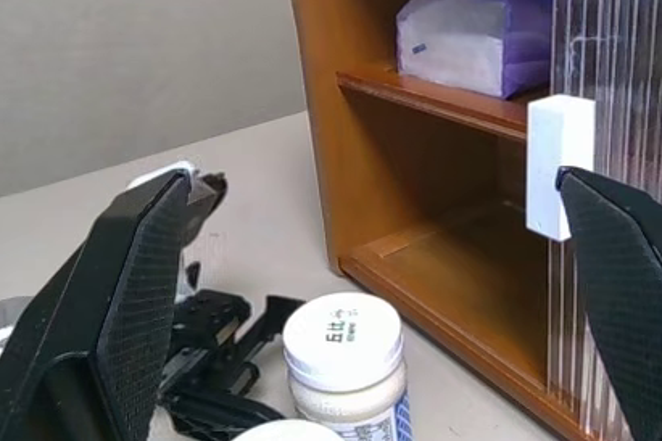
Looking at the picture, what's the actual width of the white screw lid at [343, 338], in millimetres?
Looks like 51 mm.
